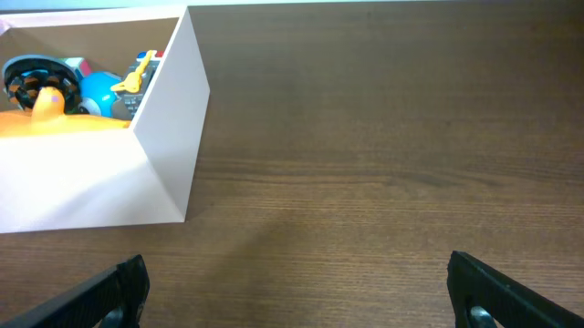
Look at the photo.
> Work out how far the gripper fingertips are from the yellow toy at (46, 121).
Approximately 25.0 cm.
